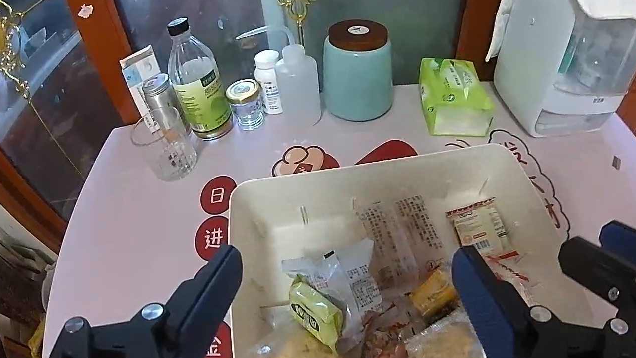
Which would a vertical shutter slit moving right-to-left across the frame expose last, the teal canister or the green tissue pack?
the teal canister
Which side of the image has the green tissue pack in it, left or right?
right
